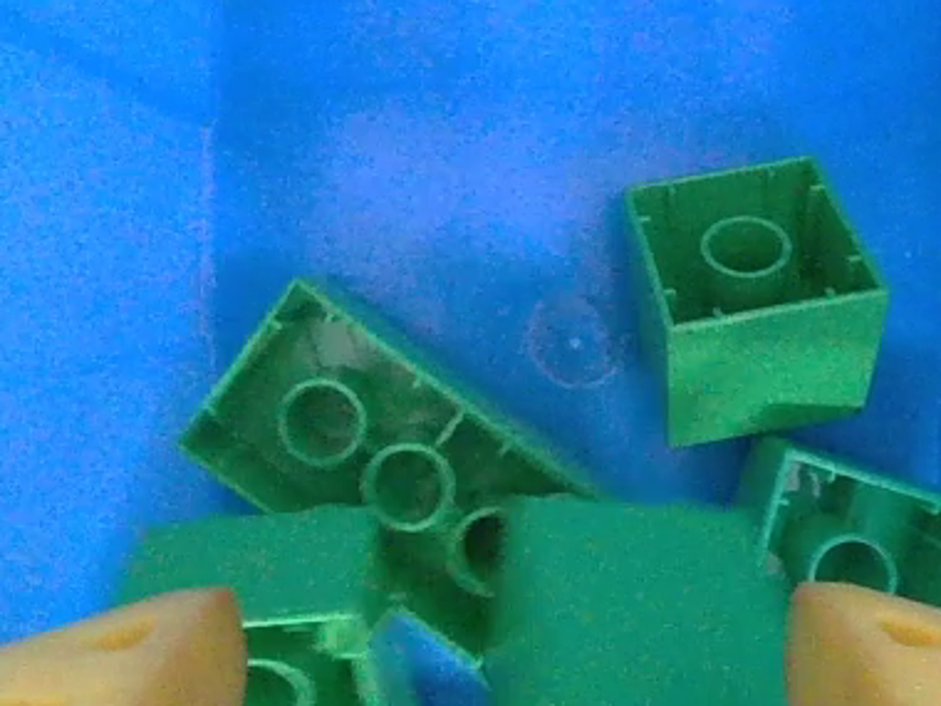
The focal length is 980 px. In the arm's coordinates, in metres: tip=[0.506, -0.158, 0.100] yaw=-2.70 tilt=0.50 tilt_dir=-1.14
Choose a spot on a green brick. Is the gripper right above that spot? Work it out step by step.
Green brick: pixel (647, 650)
Going straight down, the gripper lands at: (509, 567)
Error right in the picture ~ 0.016 m
Error up in the picture ~ -0.006 m
Picture right, in the arm's axes = (cos(yaw), sin(yaw)) = (cos(-2.70), sin(-2.70)) = (-0.904, -0.427)
Picture up, in the arm's axes = (-sin(yaw), cos(yaw)) = (0.427, -0.904)
Move = error right * picture right + error up * picture up = 0.016 * (-0.904, -0.427) + (-0.006) * (0.427, -0.904) = (-0.017, -0.001) m
Target = tip + move = (0.506, -0.158) + (-0.017, -0.001) = (0.489, -0.159) m
Distance to move = sqrt((-0.017)**2 + (-0.001)**2) = 0.017 m
Lined up (within 0.02 m)? 0.017 < 0.02, so yes
